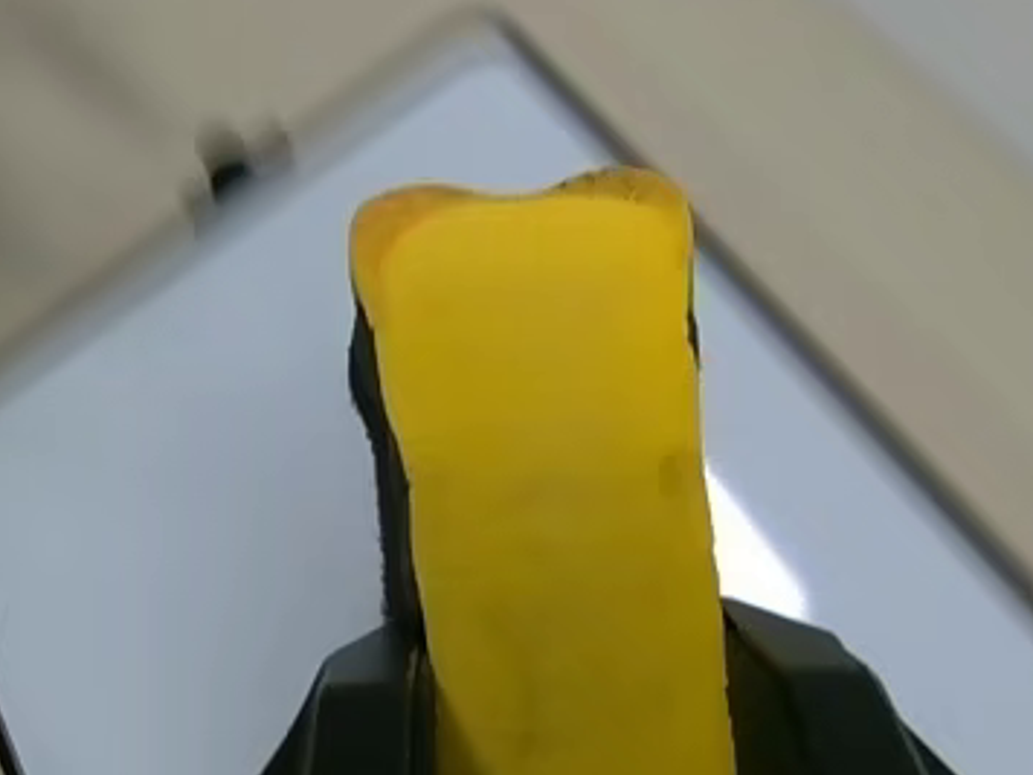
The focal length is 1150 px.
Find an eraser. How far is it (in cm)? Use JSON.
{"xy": [549, 550], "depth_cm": 8.5}
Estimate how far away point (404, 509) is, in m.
0.09
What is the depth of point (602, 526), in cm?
8.5
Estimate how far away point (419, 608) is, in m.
0.09
